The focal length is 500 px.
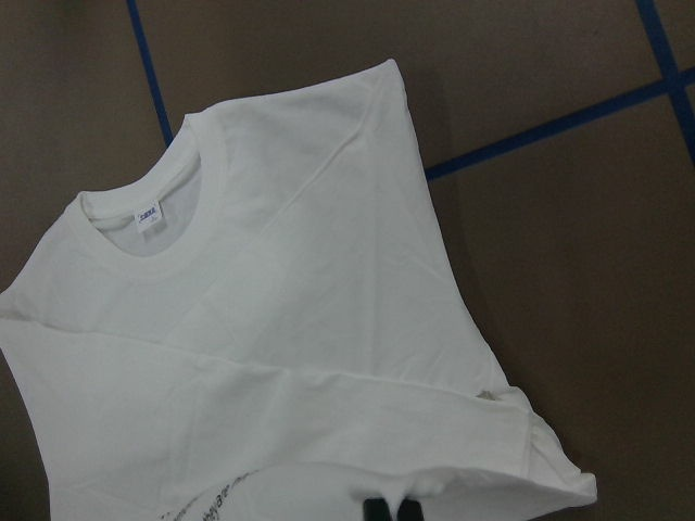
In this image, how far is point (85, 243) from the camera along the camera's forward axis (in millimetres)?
510

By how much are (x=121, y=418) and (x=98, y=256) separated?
0.162 m

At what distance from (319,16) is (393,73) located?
8.6 centimetres

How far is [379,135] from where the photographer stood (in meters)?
0.399

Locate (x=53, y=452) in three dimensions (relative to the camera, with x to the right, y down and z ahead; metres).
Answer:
(-0.311, 0.204, 0.528)

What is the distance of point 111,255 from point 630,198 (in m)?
0.457

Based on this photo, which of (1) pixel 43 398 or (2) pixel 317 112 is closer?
(2) pixel 317 112

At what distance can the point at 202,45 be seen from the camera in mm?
461

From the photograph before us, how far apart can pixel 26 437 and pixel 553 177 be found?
58.9 centimetres

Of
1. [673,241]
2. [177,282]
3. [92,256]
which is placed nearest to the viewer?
[673,241]

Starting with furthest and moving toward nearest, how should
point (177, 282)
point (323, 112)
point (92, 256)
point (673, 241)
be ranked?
point (92, 256) > point (177, 282) > point (323, 112) > point (673, 241)

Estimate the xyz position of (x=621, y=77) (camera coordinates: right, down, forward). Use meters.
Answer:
(0.187, -0.125, 0.344)

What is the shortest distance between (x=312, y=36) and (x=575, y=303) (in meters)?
0.299

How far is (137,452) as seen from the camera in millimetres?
490

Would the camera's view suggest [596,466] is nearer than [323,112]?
Yes

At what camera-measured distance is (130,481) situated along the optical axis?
0.494 meters

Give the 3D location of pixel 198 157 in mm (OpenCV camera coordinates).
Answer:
(-139, -93, 462)

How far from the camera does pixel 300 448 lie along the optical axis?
1.406 feet

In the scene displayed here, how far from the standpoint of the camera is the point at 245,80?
1.464ft

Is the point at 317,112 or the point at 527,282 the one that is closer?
the point at 527,282

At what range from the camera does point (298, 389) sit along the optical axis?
0.429 meters

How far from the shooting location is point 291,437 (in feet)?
1.415

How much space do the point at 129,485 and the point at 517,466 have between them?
1.224ft
